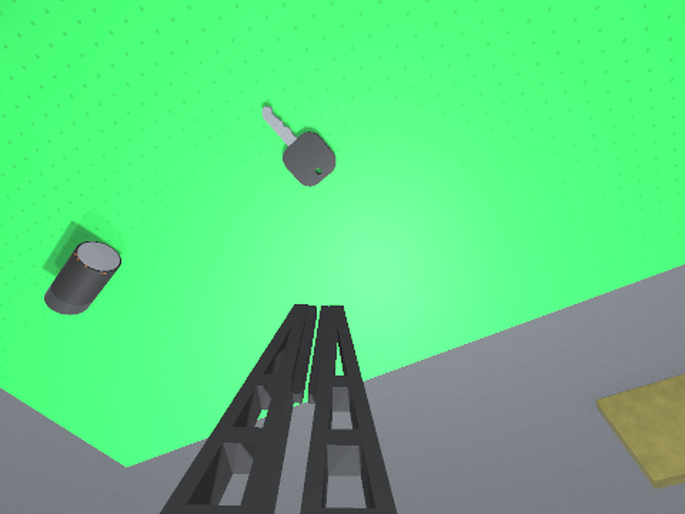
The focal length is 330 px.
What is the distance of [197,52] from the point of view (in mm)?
175

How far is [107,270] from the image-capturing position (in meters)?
0.221

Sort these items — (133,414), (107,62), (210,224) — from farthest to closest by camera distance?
(133,414) > (210,224) > (107,62)

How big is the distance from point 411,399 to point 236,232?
1.588 meters

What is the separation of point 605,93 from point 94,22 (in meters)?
0.269

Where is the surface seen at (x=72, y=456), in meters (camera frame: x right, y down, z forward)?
(-1.472, 1.087, 1.879)

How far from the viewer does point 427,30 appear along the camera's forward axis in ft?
0.549

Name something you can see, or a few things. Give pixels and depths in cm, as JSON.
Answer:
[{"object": "battery", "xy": [82, 277], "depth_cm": 21.7}, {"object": "key", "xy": [303, 152], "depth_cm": 19.6}]

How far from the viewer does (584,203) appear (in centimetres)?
21.0

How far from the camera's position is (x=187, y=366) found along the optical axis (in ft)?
0.959

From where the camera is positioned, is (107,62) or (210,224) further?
(210,224)

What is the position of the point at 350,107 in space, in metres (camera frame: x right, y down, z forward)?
(0.005, -0.083, 0.186)

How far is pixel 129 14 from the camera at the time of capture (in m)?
0.169

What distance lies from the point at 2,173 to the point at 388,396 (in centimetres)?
160.8

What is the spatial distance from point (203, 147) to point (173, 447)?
318 mm

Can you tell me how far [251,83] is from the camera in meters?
0.182

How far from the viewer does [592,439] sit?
172.9 cm

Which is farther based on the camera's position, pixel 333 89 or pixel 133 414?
pixel 133 414
